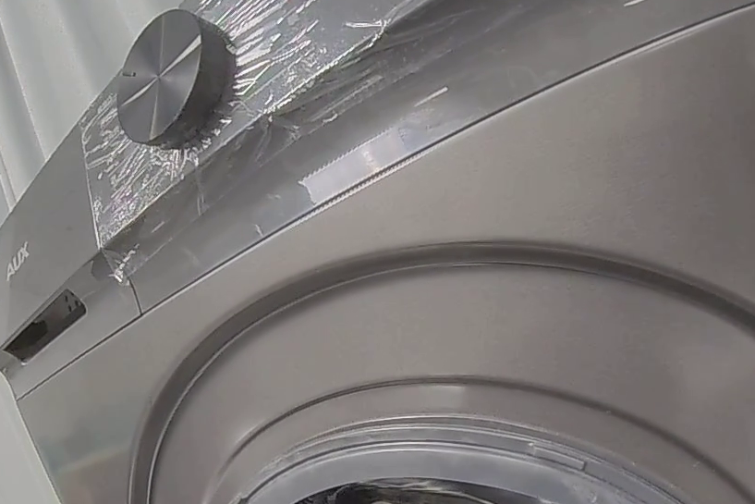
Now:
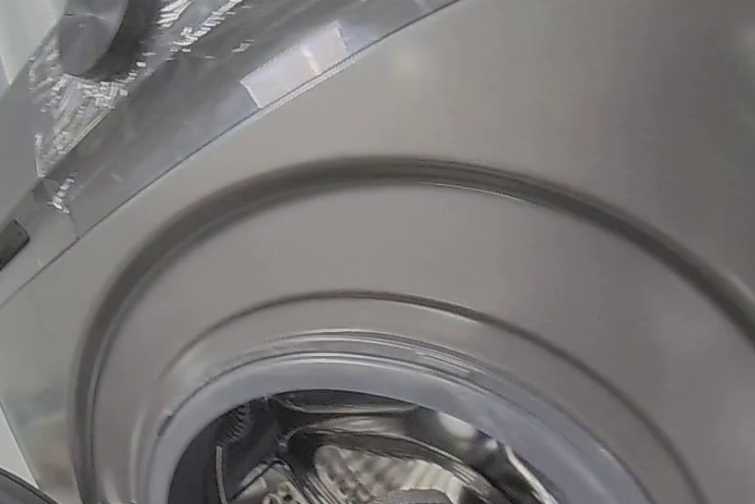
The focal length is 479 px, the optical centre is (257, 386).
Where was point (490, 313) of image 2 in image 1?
[595, 396]
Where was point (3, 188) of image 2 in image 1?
[55, 255]
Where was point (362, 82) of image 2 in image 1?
[465, 160]
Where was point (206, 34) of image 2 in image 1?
[292, 102]
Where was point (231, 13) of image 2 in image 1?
[321, 80]
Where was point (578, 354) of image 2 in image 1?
[683, 434]
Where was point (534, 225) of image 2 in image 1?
[644, 308]
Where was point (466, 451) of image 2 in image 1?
out of view
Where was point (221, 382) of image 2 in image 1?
[303, 467]
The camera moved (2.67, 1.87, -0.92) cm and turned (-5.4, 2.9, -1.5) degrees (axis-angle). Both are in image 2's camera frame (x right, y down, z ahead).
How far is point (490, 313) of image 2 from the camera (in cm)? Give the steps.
Same point in image 1: (595, 396)
Lens distortion: too large to triangulate
Estimated depth: about 16.1 cm
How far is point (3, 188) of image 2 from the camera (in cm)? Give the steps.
Same point in image 1: (55, 255)
Lens distortion: too large to triangulate
Estimated depth: about 27.3 cm
